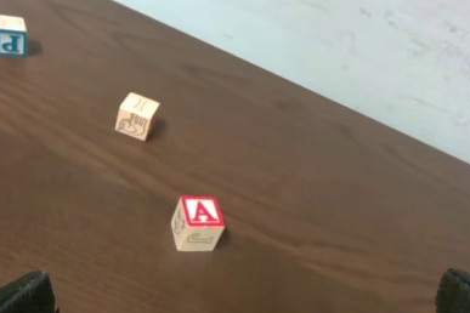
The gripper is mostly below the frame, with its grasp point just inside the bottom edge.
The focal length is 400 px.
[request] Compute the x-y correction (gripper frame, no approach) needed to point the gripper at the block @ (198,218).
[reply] Shift 0.031 m left and 0.088 m down.
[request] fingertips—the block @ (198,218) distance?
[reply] The block @ (198,218) is 0.195 m away.
